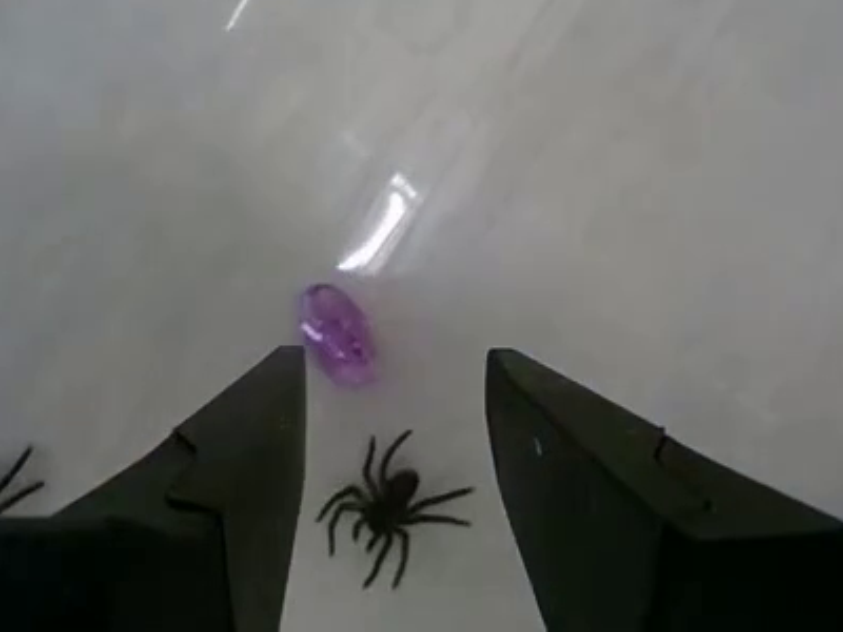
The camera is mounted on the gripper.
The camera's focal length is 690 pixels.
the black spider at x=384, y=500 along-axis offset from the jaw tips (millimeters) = 30
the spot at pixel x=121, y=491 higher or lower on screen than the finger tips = lower
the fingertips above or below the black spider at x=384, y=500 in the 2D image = above
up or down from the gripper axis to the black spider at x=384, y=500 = down
